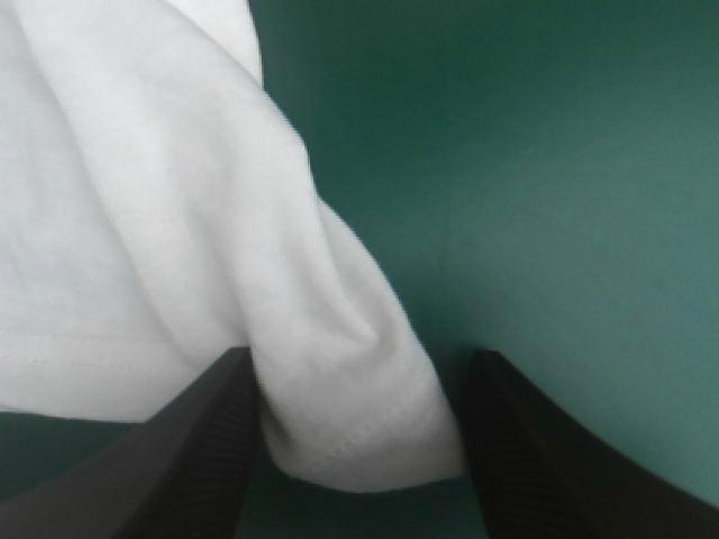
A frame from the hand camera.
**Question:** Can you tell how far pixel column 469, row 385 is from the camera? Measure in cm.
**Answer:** 11.9 cm

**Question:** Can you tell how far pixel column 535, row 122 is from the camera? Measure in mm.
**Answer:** 125 mm

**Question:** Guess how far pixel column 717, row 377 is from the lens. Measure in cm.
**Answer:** 11.6 cm

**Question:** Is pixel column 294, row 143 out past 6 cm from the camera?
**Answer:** Yes

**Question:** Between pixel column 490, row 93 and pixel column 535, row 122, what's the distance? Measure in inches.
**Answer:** 0.5 in

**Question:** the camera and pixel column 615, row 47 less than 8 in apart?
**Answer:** Yes

